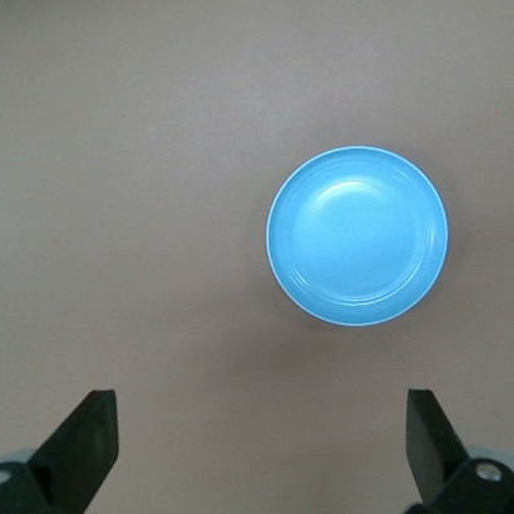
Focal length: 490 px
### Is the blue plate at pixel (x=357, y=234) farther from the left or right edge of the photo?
left

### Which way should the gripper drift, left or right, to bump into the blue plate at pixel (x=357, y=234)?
right

